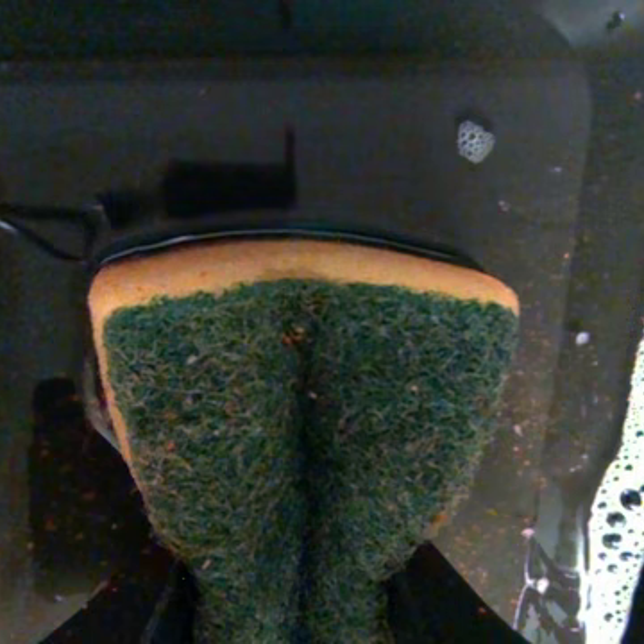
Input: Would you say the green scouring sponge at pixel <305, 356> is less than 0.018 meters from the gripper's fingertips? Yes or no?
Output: no
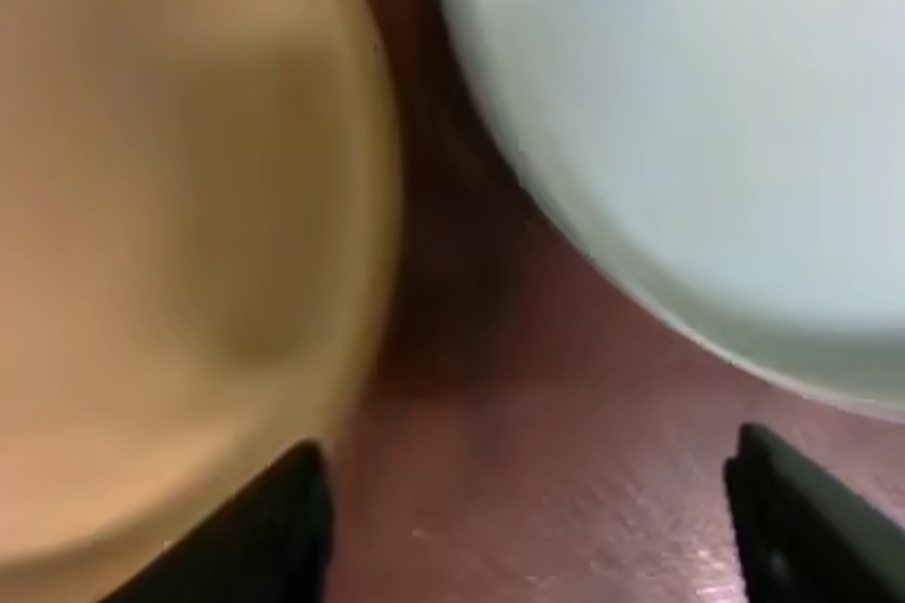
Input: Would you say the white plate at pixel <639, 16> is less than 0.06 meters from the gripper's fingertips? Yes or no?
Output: no
